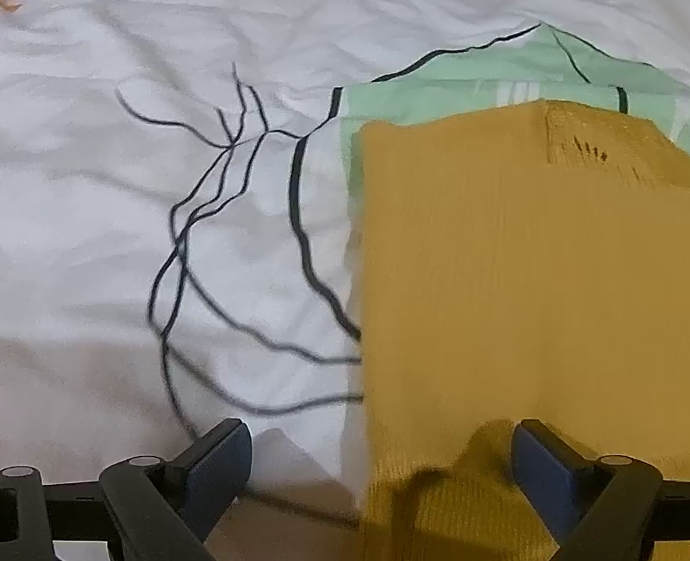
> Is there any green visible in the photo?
Yes, a pale green area.
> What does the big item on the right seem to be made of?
Ribbed, knit-like fabric
> Which is at a greater distance from the camera, pixel (284, 164) or pixel (301, 324)?
pixel (284, 164)
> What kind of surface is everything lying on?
It is all lying on a wrinkled white sheet with a printed pattern of dark lines.
